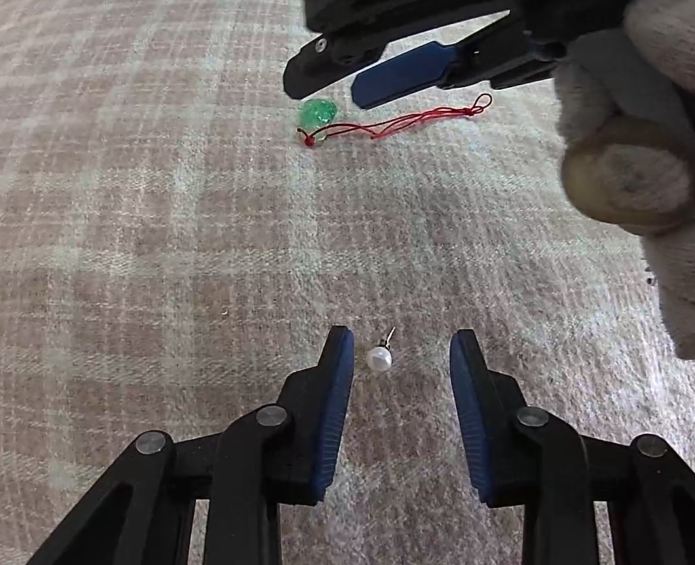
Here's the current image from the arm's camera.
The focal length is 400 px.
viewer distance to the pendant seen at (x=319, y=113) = 18 cm
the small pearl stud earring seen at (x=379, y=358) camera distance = 14 cm
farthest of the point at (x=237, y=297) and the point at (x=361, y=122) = The point at (x=361, y=122)
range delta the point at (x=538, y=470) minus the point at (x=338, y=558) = -5 cm
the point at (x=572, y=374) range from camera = 15 cm
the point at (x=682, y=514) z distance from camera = 4 cm
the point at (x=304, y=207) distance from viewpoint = 16 cm
